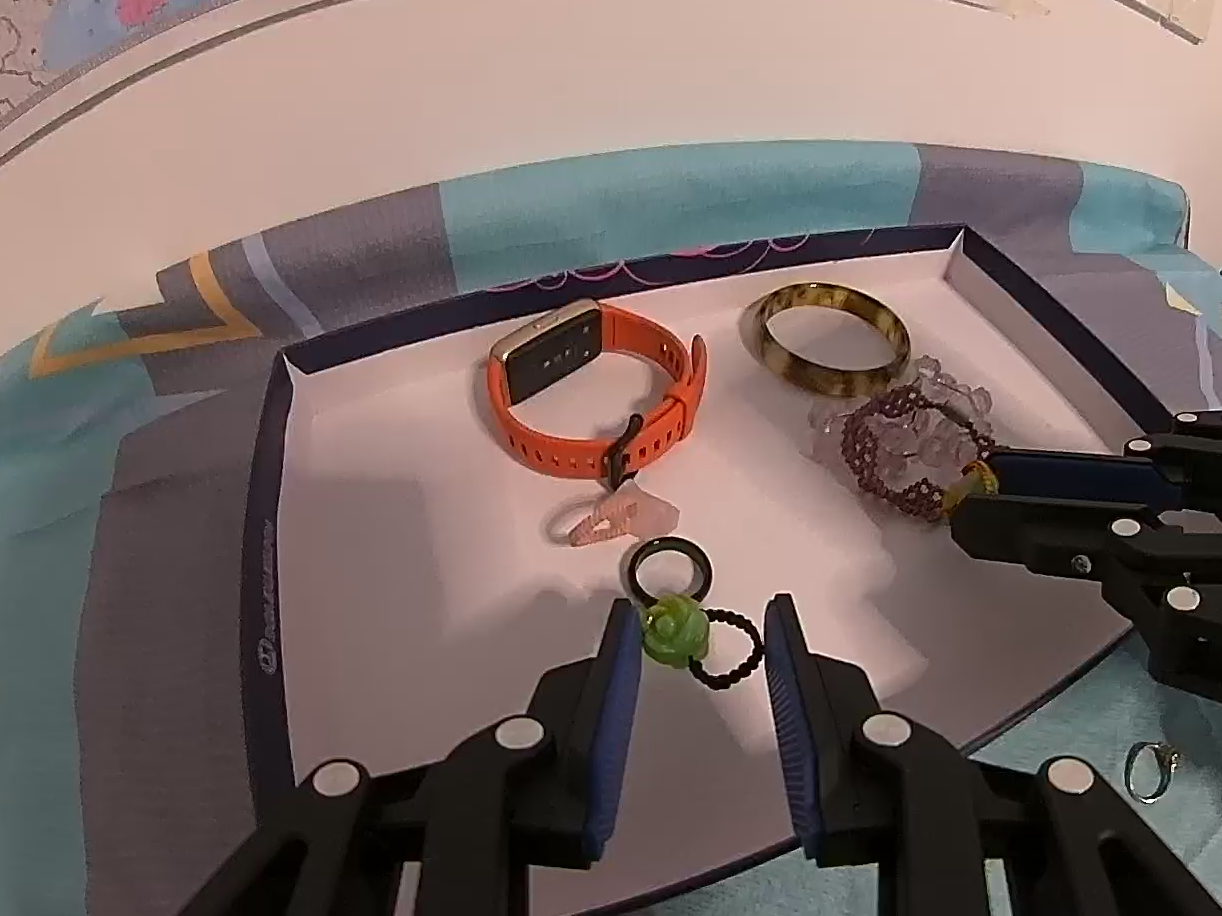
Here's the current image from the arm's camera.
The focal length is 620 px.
[request] Depth to the orange watch at pixel <564, 338>, please. A rough figure will do.
[reply] 20 centimetres
[request] Grasp planning: width of the orange watch at pixel <564, 338>? A rough figure will do.
[reply] 7 centimetres
